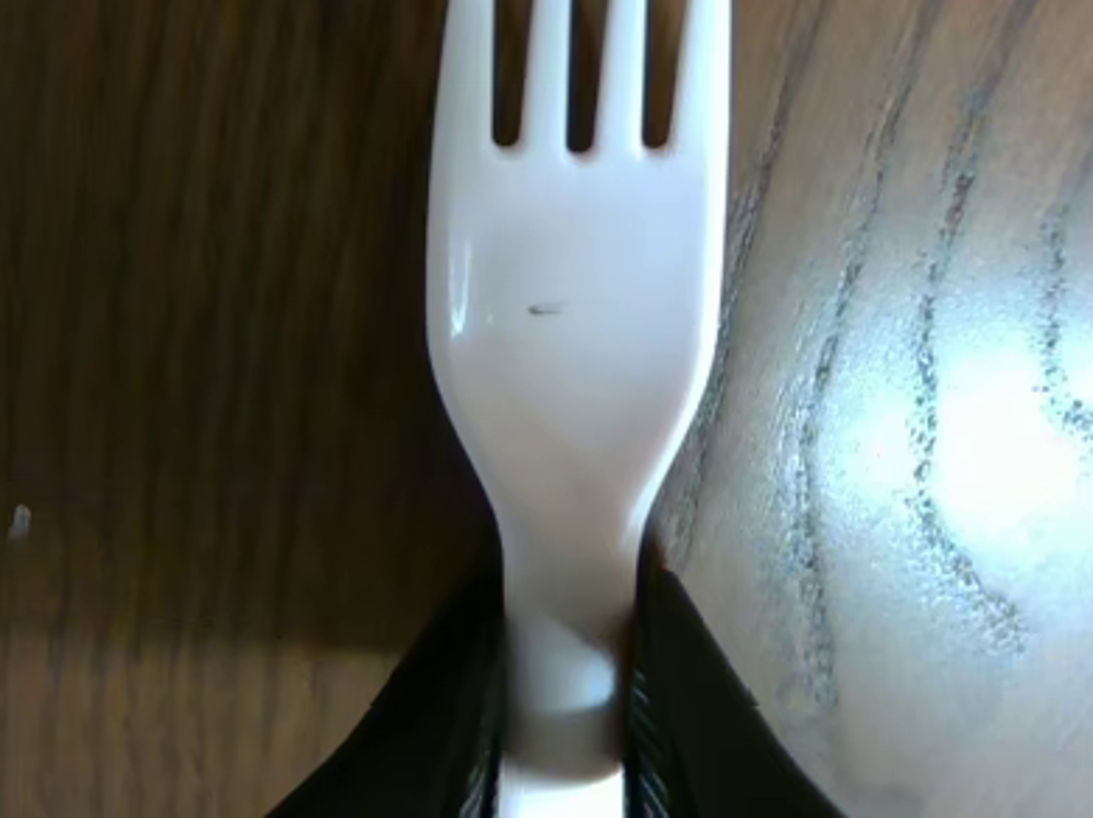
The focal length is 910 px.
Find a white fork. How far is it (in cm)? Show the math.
Pixel: (573, 239)
Opposite edges: (426, 313), (715, 328)
Size in pixels = √((715 - 426)² + (328 - 313)²) = 289 px
Physical size ≈ 2.5 cm
Depth = focal length × physical size / size in pixels = 910 × 2.5 / 289 = 7.9 cm
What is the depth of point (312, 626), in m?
0.10
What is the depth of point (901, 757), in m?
0.10
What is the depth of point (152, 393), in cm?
8.8
